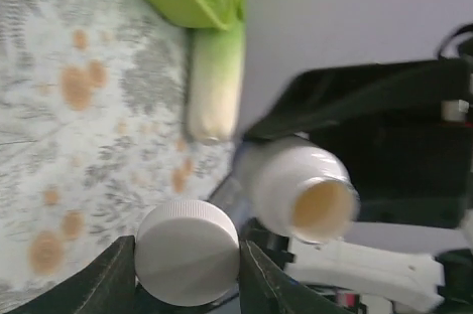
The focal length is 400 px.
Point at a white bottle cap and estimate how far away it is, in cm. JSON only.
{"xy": [186, 257], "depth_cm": 13.8}
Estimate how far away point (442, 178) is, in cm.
23.6
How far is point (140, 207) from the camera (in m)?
0.499
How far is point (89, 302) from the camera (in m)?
0.085
